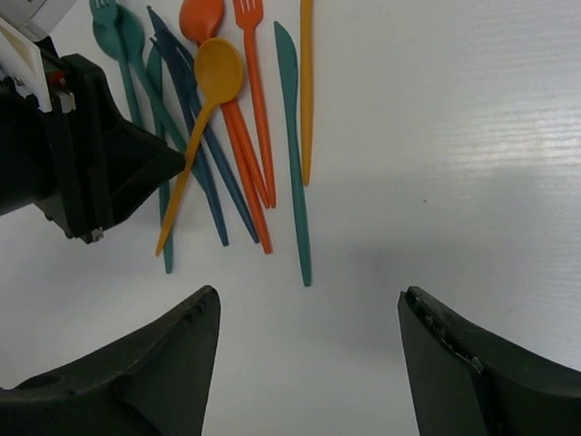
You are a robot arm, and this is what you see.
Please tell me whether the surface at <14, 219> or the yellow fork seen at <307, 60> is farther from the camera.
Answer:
The surface at <14, 219>
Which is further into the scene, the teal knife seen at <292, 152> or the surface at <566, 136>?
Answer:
The teal knife seen at <292, 152>
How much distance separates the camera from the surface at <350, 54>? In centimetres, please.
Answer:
29.8 centimeters
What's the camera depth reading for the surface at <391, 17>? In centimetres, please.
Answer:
28.4 centimeters
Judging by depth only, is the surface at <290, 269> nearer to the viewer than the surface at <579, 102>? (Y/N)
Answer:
N
